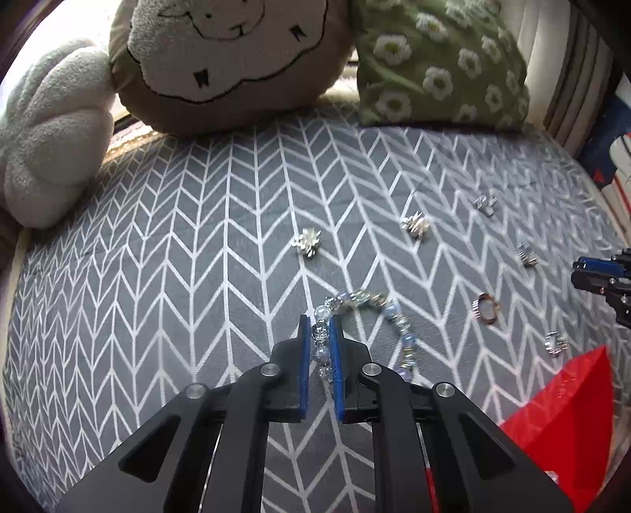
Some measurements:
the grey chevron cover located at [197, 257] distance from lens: 17 cm.
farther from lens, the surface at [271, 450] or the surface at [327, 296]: The surface at [327, 296].
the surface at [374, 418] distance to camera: 6 cm.
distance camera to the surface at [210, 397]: 6 cm.
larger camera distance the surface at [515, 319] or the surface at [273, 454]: The surface at [515, 319].
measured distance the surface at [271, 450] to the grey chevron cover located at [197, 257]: 15 cm.
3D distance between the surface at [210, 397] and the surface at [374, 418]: 5 cm.
